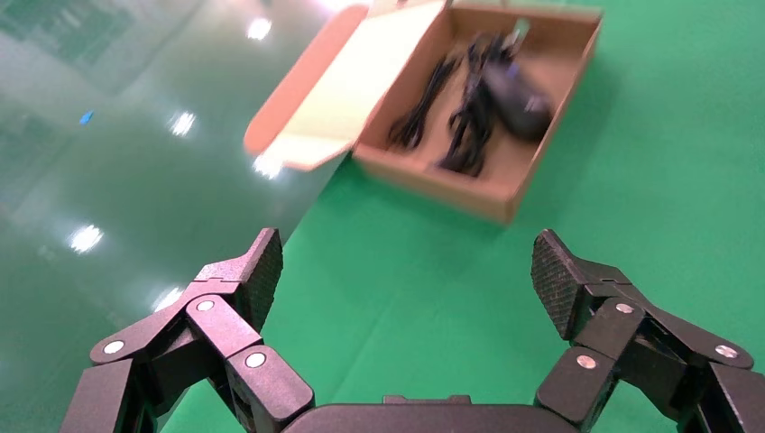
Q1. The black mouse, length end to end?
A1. 0.098 meters

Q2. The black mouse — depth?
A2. 0.394 meters

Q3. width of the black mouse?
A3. 0.043 meters

